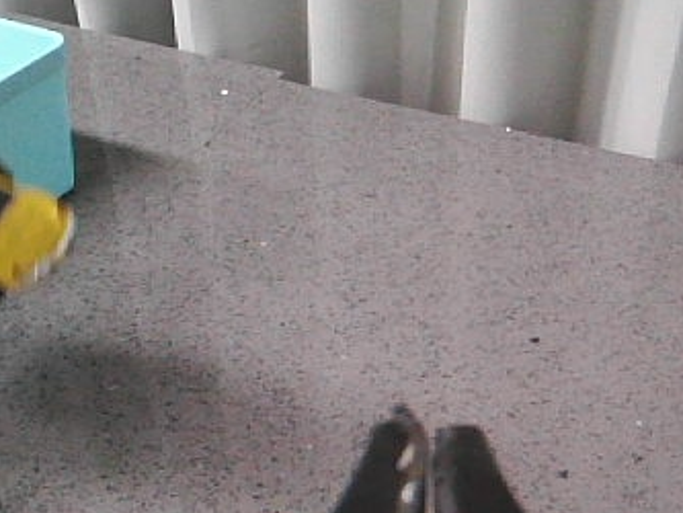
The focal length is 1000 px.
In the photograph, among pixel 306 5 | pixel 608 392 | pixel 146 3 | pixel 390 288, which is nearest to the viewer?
pixel 608 392

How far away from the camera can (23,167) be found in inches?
23.81

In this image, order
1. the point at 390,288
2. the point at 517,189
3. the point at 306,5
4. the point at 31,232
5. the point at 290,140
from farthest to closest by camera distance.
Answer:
the point at 306,5 > the point at 290,140 > the point at 517,189 > the point at 390,288 > the point at 31,232

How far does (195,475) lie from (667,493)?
218mm

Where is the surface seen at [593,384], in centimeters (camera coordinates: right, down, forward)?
(13.0, 6.6, 51.2)

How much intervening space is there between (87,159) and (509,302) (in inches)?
12.12

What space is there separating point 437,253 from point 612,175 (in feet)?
0.49

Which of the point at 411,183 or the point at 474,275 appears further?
the point at 411,183

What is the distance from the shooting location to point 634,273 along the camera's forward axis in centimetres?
58.1

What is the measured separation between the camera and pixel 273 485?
469 millimetres

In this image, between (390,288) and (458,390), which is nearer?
(458,390)

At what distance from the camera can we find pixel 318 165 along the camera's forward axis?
0.68m

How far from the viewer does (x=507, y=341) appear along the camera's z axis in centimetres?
53.9

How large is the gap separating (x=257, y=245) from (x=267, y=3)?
0.819 ft

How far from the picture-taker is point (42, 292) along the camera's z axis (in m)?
0.58

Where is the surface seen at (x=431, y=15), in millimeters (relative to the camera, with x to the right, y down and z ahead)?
(65, -175, 720)

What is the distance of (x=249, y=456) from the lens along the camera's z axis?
1.585ft

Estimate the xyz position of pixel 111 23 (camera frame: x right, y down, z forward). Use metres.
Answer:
(-0.187, -0.192, 0.841)

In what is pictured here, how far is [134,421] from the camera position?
50.3 cm

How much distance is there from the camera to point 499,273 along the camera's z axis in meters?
0.58

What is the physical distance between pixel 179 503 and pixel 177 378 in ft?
0.26

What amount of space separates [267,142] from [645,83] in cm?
26.2
